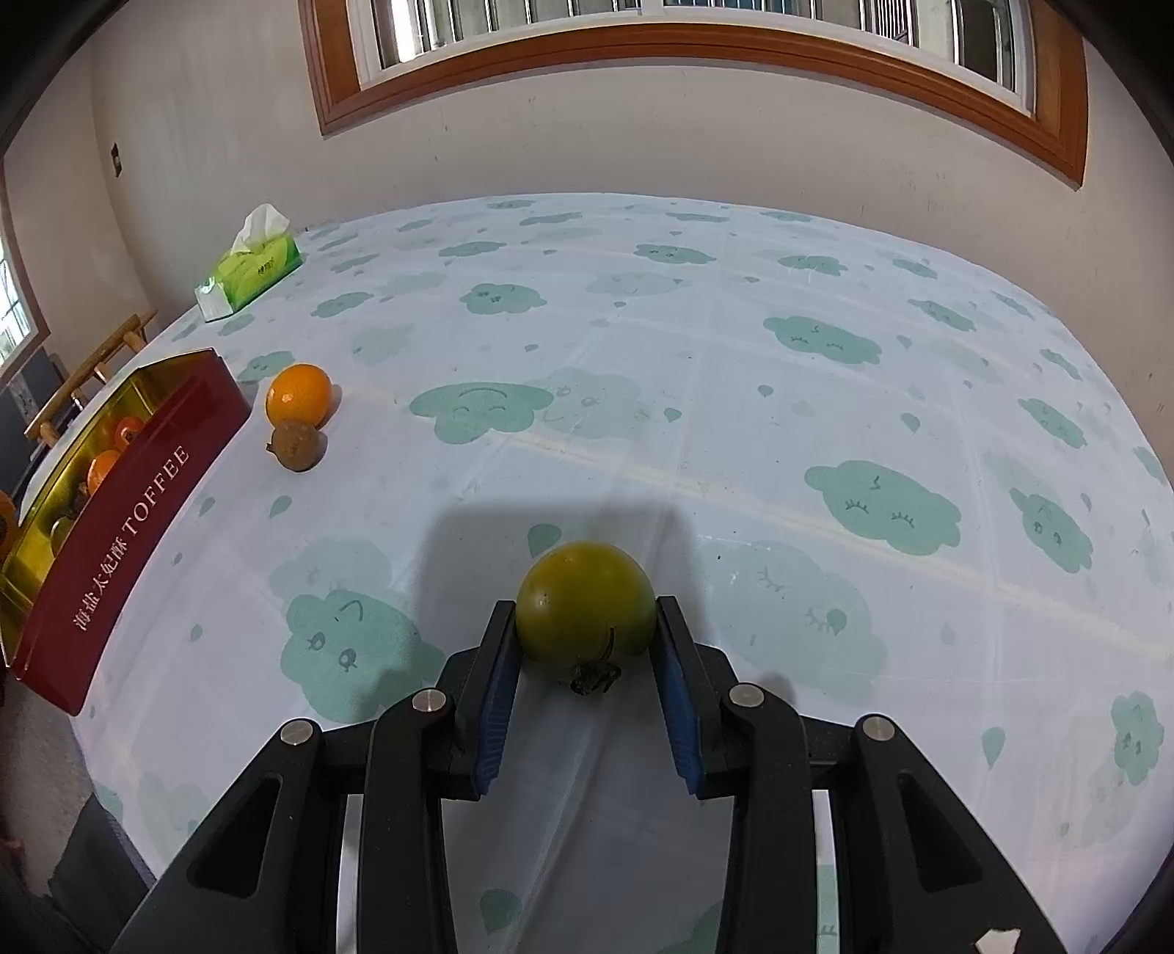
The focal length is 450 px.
Determine the physical width of the green tomato at <585, 613>. Use cm. Roughly is fine. -> roughly 3 centimeters
In three-dimensional space, how far apart are the brown fruit at <296, 446> and the green tomato at <585, 613> in cm? Roughly is fine. -> roughly 16 centimeters
I'd like the distance from the camera to the cloud-print cloth at <734, 382>. Use cm. Roughly is fine. -> roughly 20 centimeters
Please tell me the depth of the green tomato at <585, 613> as seen from the camera. Use cm. Roughly is fine. -> roughly 10 centimeters
